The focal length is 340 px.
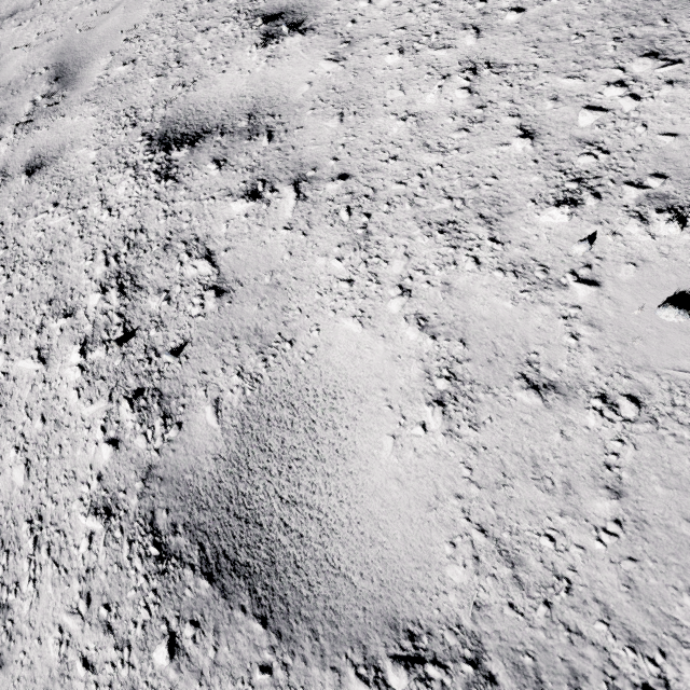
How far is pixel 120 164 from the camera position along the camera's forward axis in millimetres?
2158

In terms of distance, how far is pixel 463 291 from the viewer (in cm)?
116

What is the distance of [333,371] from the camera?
3.93 ft

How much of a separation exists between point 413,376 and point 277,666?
89 cm

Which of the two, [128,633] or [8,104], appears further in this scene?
[8,104]

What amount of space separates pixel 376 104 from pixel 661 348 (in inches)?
59.4

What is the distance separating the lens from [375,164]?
148 centimetres

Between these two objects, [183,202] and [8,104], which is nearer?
[183,202]

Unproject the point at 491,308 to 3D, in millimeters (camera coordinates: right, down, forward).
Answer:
(469, -116, 1106)

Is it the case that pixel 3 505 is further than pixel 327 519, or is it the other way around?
pixel 3 505

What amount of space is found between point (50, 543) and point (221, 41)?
3092 millimetres

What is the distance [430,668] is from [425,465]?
471mm

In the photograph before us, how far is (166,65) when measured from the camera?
8.34 ft

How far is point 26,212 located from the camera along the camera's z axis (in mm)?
2291

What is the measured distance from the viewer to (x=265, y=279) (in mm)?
1440

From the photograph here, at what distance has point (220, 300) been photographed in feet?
4.85

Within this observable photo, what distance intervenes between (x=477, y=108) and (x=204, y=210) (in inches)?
51.8

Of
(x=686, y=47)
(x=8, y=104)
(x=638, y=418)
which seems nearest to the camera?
(x=638, y=418)

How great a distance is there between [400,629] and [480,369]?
28.7 inches

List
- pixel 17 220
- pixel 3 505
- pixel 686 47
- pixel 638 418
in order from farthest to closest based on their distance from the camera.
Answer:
pixel 17 220
pixel 3 505
pixel 686 47
pixel 638 418

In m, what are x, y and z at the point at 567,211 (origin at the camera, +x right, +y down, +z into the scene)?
(0.74, -0.44, 1.14)

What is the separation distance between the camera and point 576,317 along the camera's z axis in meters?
1.02

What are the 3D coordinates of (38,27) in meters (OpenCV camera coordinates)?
(-3.67, -3.80, 4.13)
